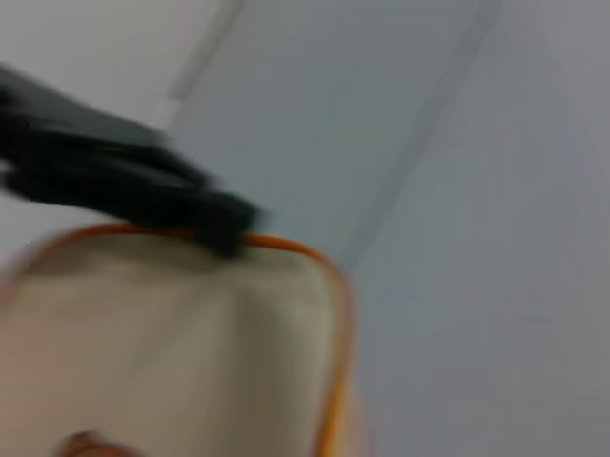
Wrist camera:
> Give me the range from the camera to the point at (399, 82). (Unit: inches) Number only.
24.6
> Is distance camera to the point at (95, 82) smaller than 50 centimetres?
Nope.
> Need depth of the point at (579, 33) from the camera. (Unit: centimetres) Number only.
53.2
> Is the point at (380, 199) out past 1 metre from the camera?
Nope.
